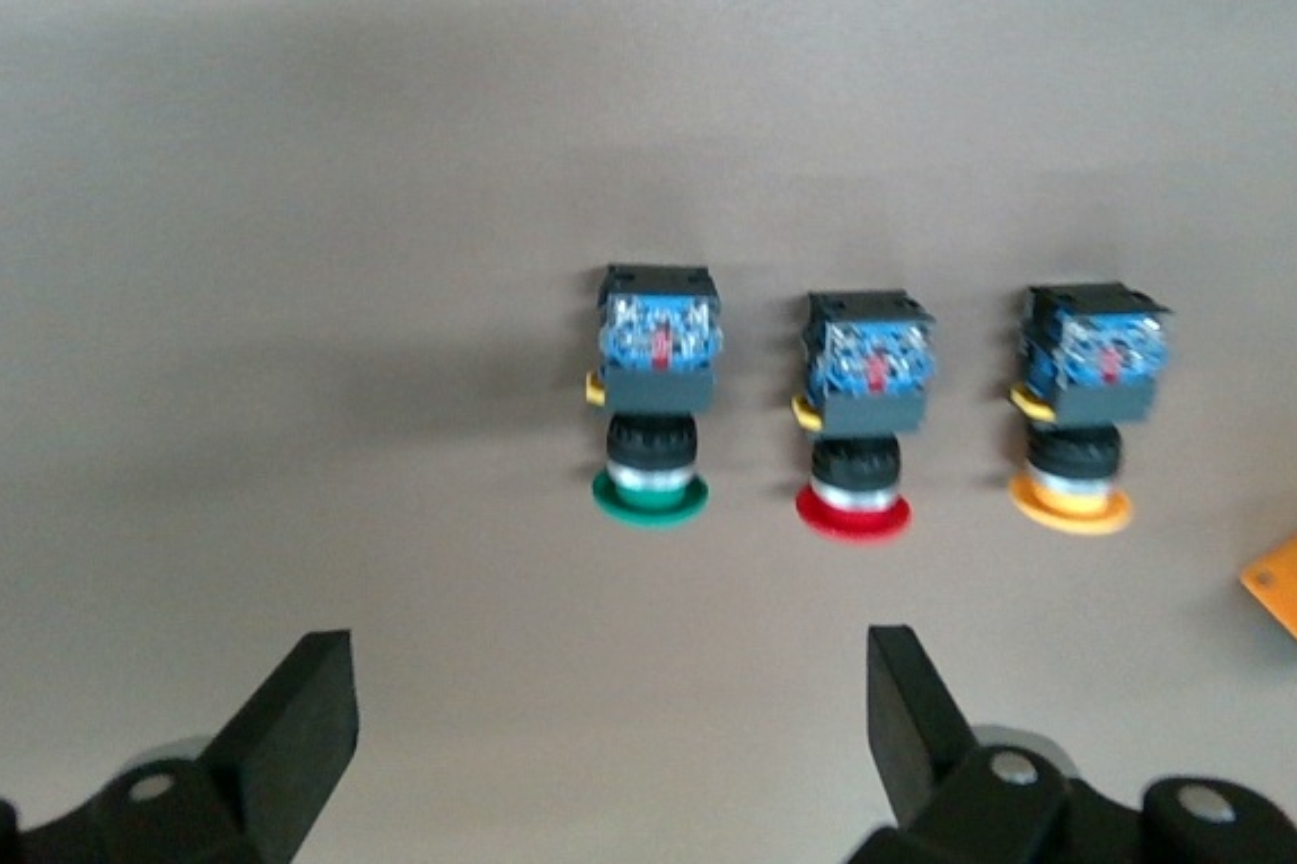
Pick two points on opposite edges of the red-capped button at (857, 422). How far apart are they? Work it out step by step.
Actual span ≈ 8.1 cm
Endpoints: (842, 537), (875, 289)
Span in pixels = √((875 − 842)² + (537 − 289)²) = 250 px
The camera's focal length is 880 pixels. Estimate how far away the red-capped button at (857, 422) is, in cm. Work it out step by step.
Distance from the camera = focal length × actual span / span in pixels = 880 × 8.1 / 250 = 28.5 cm
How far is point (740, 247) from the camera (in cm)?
27.2
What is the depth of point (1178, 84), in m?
0.259
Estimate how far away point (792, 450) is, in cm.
30.2
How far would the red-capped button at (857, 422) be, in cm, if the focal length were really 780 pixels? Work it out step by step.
Distance from the camera = focal length × actual span / span in pixels = 780 × 8.1 / 250 = 25.3 cm
